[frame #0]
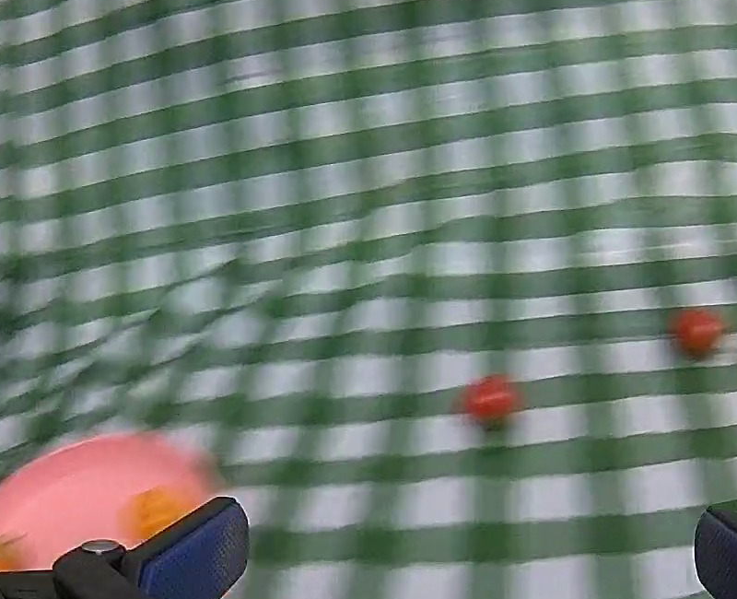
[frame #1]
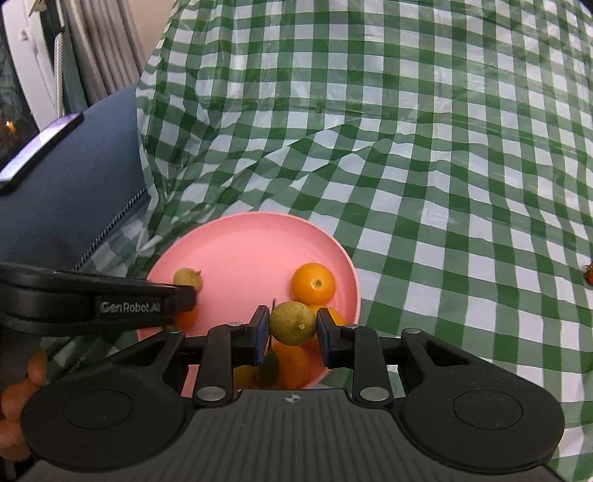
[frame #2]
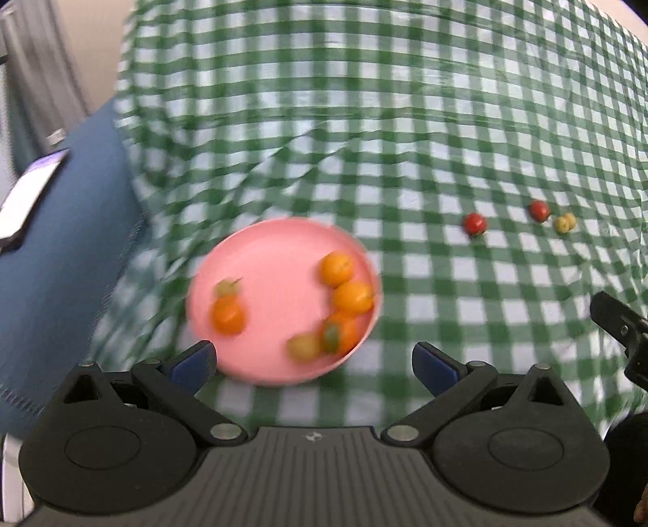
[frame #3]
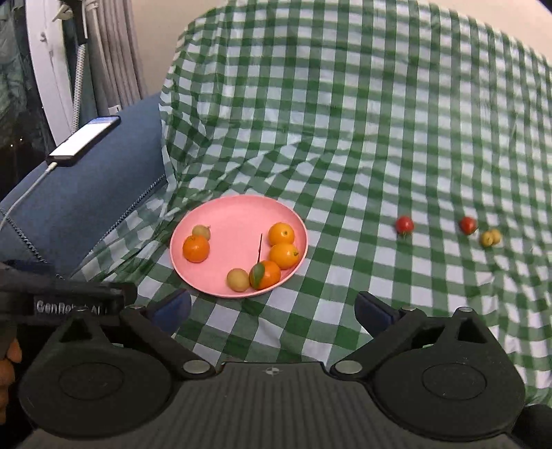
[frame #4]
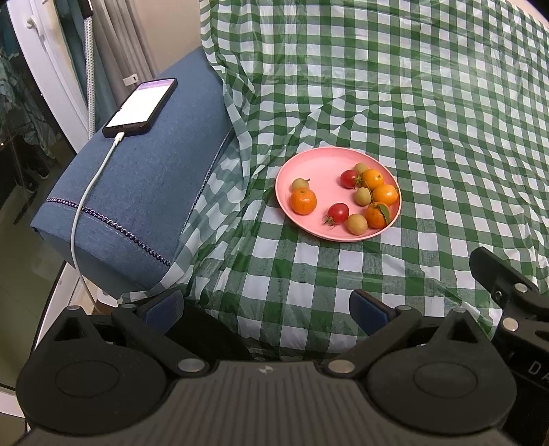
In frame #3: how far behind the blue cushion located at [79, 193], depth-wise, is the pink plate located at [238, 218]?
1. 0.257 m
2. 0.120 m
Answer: 2. 0.120 m
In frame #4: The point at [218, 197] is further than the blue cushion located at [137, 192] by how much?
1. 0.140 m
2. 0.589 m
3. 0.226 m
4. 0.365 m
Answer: 1. 0.140 m
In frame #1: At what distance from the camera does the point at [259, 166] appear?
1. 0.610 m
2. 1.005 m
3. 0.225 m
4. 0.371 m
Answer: 4. 0.371 m
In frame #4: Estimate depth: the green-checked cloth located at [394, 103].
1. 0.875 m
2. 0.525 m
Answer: 2. 0.525 m
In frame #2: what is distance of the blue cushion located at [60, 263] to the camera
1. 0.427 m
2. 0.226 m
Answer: 2. 0.226 m
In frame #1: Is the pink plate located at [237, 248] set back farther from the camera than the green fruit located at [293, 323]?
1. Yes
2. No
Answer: 1. Yes
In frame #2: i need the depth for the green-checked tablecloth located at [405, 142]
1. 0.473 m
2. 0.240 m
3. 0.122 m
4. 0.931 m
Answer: 1. 0.473 m
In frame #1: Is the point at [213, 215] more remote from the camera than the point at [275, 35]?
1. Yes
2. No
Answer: 2. No
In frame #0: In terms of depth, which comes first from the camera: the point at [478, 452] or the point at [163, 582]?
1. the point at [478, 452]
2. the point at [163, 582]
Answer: 2. the point at [163, 582]
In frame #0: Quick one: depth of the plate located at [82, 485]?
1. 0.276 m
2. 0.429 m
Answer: 2. 0.429 m
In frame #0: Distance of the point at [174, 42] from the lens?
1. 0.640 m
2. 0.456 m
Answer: 1. 0.640 m
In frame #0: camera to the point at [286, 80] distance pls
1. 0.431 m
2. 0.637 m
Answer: 2. 0.637 m
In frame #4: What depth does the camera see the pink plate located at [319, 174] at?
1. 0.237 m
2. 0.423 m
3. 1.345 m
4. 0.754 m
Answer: 2. 0.423 m
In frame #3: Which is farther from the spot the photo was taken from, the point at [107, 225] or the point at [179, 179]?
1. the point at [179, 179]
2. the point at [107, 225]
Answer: 1. the point at [179, 179]
